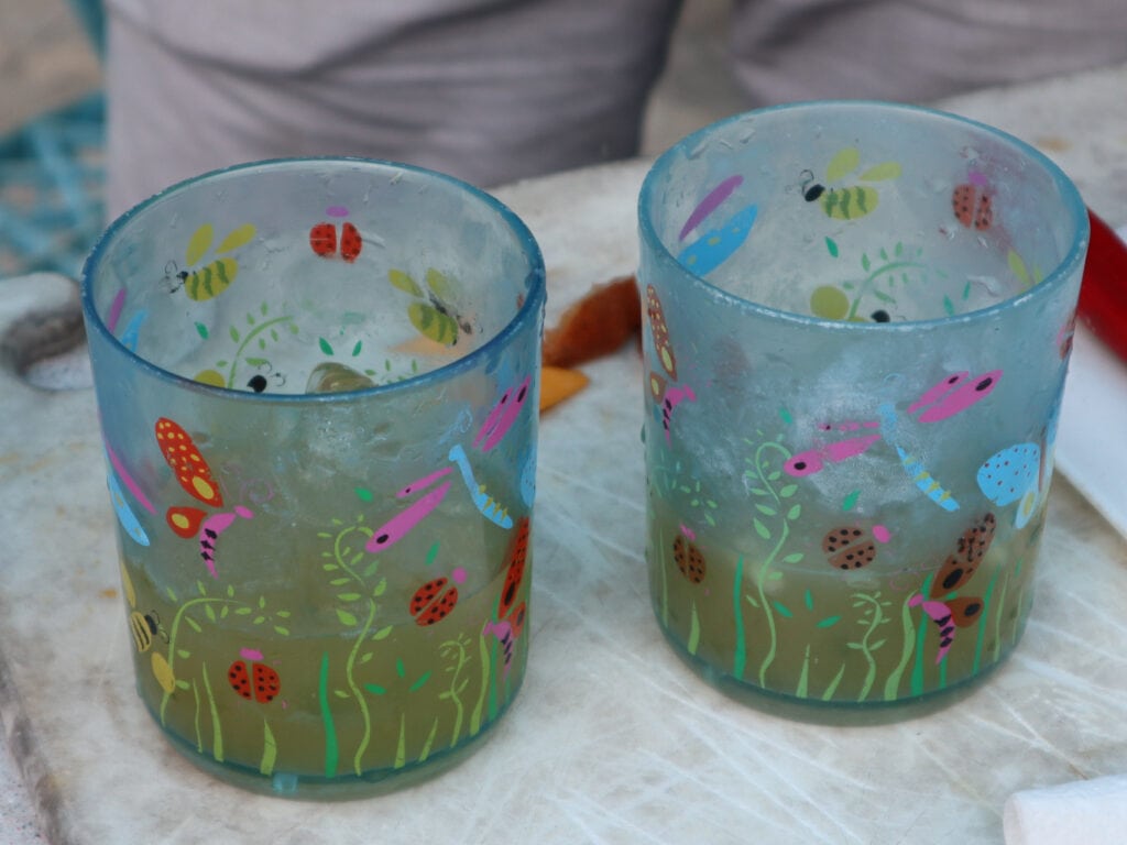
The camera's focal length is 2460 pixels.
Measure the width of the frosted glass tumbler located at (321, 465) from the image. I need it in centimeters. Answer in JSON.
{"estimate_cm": 7.7}
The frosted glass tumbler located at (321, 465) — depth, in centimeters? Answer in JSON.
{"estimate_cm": 42.0}
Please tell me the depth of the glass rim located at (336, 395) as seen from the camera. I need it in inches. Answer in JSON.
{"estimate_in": 16.1}
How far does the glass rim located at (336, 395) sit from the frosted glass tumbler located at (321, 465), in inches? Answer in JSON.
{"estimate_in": 0.6}
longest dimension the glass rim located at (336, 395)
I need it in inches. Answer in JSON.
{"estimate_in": 3.2}
